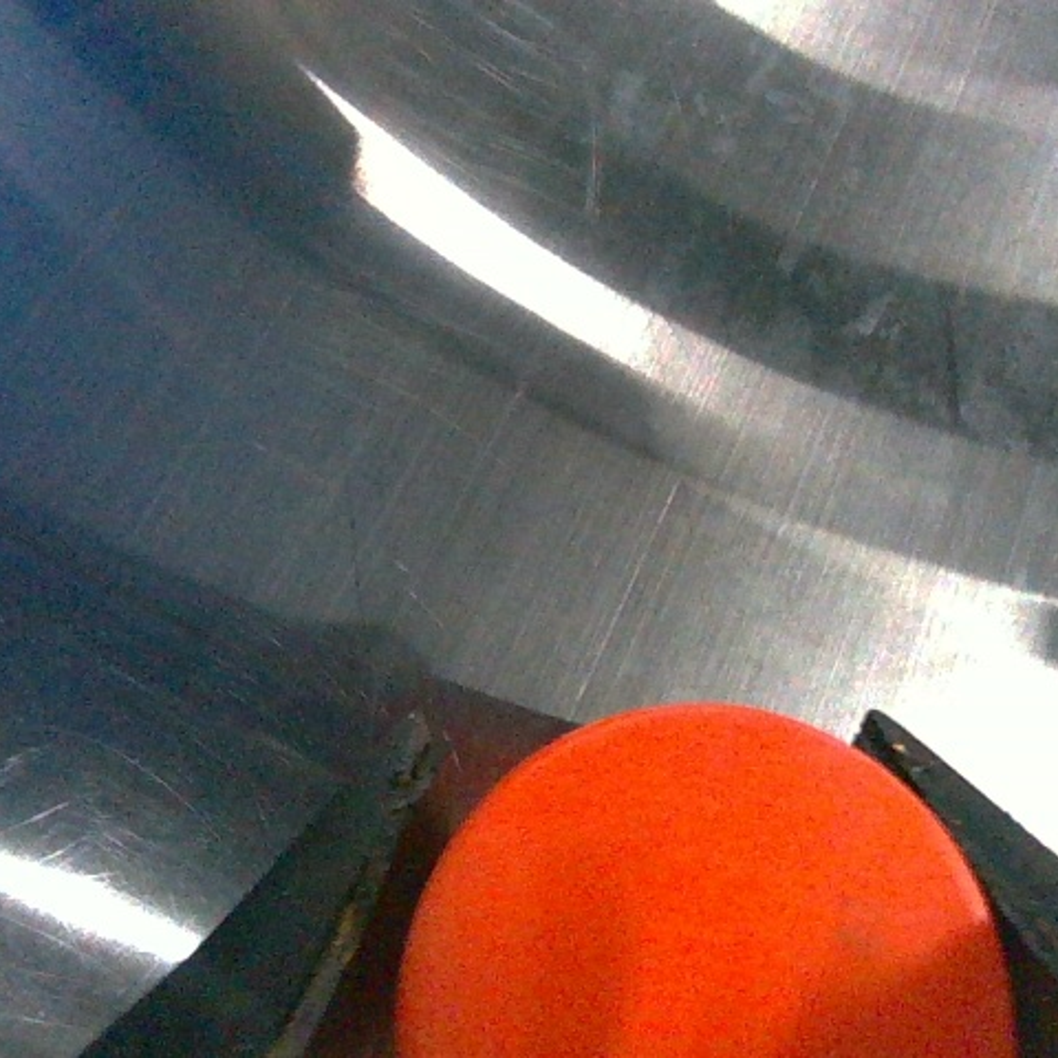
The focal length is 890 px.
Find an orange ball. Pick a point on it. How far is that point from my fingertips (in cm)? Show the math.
Where the fingertips would meet: at (648, 748), depth ≈ 10.0 cm
Orange ball: at (695, 880), depth ≈ 6.6 cm
Ahead = object depth - fingertip depth = 6.6 - 10.0 = -3.4 cm
Right of the fingertips ≈ 0.1 cm
Down from the fingertips ≈ 0.2 cm
Straight-line distance = √(ahead² + right² + down²) = √((-3.4)² + 0.1² + 0.2²) = 3.4 cm
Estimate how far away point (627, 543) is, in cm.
14.1
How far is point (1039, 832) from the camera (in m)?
0.16
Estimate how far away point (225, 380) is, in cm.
14.2
